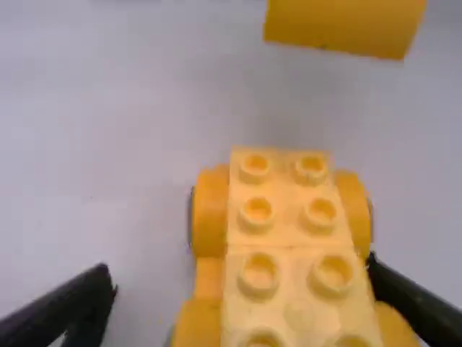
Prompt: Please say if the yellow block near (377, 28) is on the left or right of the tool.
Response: right

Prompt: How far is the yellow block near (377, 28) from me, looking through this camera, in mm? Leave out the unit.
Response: 68

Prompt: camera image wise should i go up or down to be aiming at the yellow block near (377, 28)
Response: up

